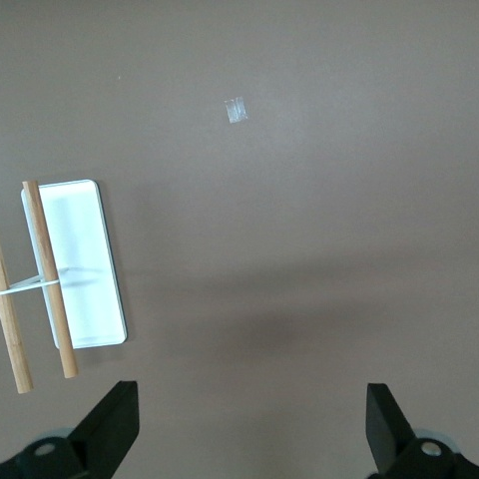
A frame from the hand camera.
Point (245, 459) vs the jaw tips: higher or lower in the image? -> lower
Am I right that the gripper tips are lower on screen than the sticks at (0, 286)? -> yes
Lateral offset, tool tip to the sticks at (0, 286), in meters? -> left by 0.296 m
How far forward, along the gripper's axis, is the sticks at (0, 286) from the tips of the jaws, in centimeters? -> 25.7 cm
